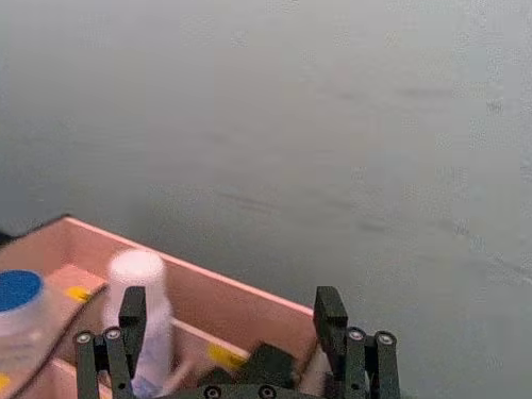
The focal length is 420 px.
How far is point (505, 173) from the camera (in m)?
0.307
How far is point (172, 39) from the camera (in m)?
0.409
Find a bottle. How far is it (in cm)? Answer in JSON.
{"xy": [4, 334], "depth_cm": 30.0}
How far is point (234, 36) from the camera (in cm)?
37.6
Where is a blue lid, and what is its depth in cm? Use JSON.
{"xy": [6, 289], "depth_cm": 31.3}
